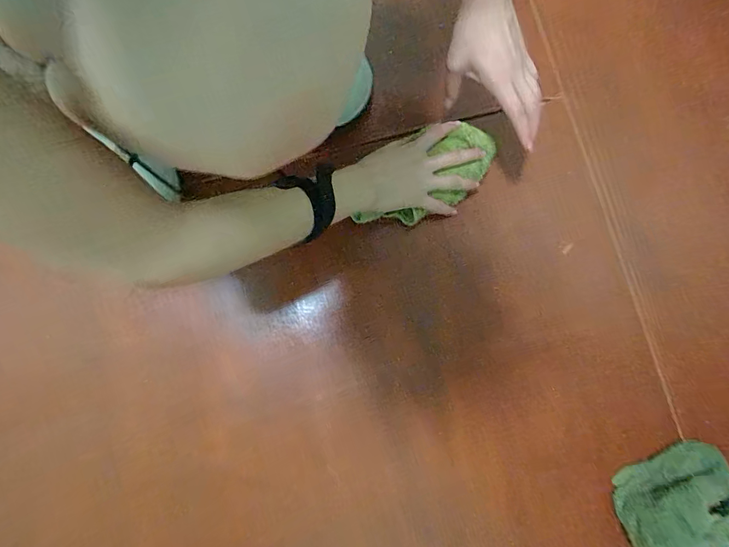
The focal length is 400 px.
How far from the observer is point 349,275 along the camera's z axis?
50.4cm

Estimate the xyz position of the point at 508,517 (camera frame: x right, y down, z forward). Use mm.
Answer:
(168, 284, 475)

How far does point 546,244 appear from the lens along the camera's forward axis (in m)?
0.518

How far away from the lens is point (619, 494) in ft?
1.529

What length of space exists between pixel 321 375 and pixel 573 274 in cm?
34.8

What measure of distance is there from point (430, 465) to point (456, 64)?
17.98 inches

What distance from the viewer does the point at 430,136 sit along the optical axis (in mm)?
477

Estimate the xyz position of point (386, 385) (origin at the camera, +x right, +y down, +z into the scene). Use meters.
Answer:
(0.027, 0.135, 0.491)

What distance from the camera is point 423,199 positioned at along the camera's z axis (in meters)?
0.477

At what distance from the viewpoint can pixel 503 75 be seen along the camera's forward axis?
1.295 ft

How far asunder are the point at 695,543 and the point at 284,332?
0.477m

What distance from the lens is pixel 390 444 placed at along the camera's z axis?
0.485 meters

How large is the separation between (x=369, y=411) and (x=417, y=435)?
0.208 ft

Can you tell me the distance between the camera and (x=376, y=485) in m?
0.489

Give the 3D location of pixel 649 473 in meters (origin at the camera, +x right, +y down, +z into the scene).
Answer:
(0.325, 0.227, 0.458)

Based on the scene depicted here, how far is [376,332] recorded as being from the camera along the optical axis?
1.642ft

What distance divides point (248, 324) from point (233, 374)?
0.062 metres

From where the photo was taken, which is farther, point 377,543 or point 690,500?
point 377,543

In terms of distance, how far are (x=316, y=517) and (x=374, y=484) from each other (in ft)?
0.255
